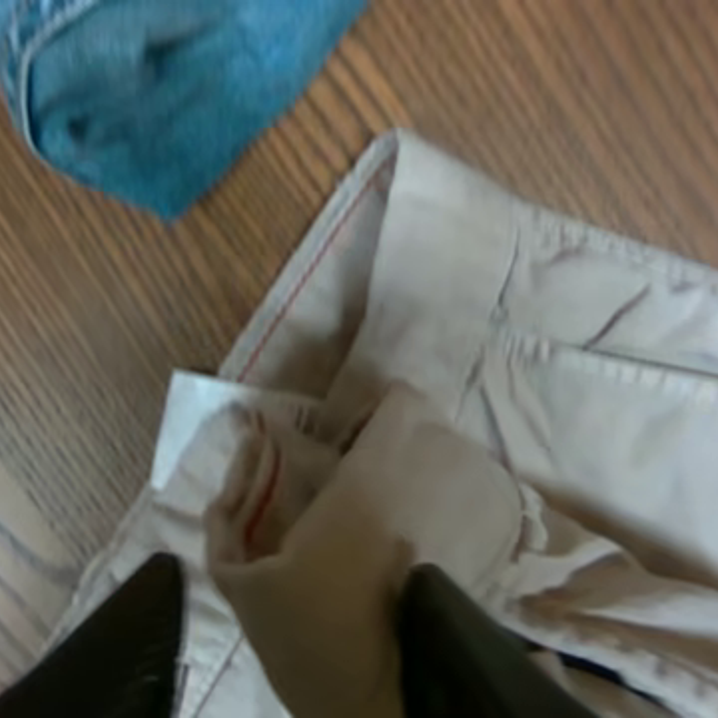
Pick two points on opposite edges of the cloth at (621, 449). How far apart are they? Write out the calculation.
True span: about 12.4 cm
Endpoints: (528, 636), (710, 272)
Apparent span = sqrt((710 - 528)^2 + (636 - 272)^2) = 407 px
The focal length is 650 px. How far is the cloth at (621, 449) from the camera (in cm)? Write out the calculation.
Depth = focal length * true span / apparent span = 650 * 12.4 / 407 = 19.8 cm
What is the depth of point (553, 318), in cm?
19.7
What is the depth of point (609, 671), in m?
0.19
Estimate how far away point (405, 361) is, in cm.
19.7
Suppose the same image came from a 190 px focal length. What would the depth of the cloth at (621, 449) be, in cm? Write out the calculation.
Depth = focal length * true span / apparent span = 190 * 12.4 / 407 = 5.8 cm
